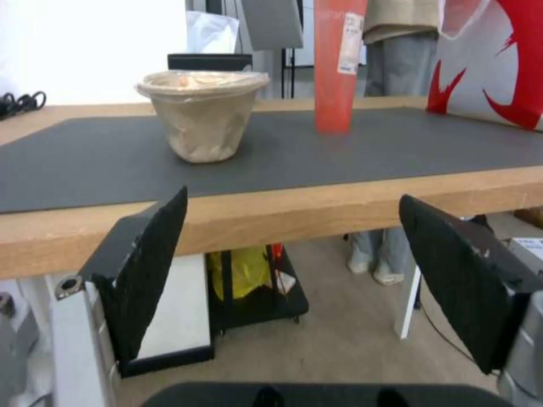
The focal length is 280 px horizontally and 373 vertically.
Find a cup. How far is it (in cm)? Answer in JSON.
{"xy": [336, 68], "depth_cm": 39.4}
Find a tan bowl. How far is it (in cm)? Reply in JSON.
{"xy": [203, 113], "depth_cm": 26.1}
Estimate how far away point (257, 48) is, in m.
2.007
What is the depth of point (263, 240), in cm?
22.3
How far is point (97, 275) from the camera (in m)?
0.079
